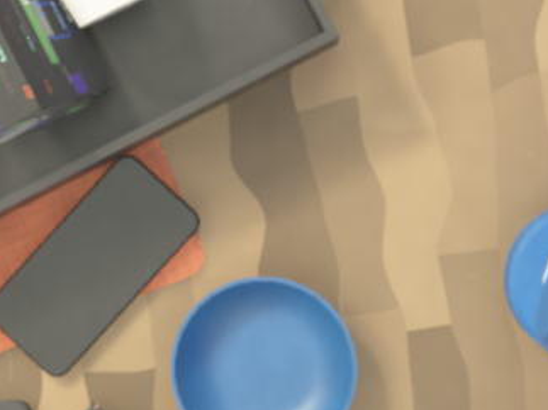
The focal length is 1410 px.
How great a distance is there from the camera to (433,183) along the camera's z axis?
1.011 m

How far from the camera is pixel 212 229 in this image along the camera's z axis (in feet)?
3.332

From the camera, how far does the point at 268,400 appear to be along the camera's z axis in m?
1.015

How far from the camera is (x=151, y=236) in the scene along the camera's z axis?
100.6 centimetres

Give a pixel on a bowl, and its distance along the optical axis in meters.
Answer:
(263, 370), 1.014 meters

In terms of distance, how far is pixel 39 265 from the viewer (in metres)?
1.009

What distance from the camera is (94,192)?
1006mm

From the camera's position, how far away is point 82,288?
1.009m
